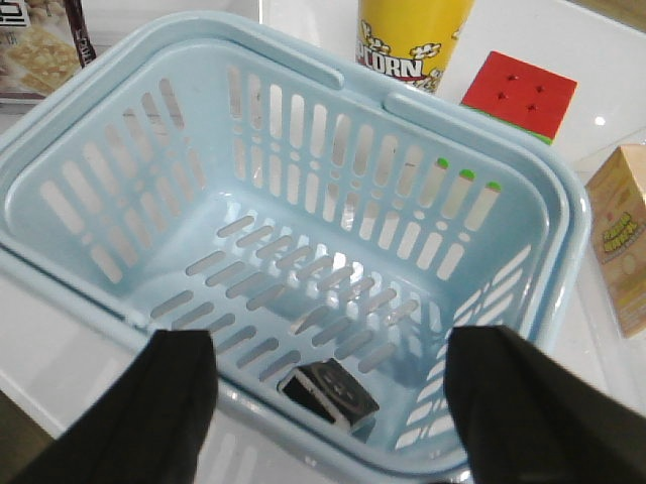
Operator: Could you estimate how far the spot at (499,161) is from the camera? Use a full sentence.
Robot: The spot at (499,161) sits 12.5 in from the camera.
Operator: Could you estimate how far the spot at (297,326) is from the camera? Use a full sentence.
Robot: The spot at (297,326) sits 16.6 in from the camera.
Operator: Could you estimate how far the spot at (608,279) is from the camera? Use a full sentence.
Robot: The spot at (608,279) sits 17.9 in from the camera.
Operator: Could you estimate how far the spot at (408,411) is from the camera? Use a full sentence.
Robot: The spot at (408,411) sits 14.9 in from the camera.
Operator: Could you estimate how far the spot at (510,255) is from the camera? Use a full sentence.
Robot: The spot at (510,255) sits 13.1 in from the camera.
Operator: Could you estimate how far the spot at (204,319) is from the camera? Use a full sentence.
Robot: The spot at (204,319) sits 16.6 in from the camera.
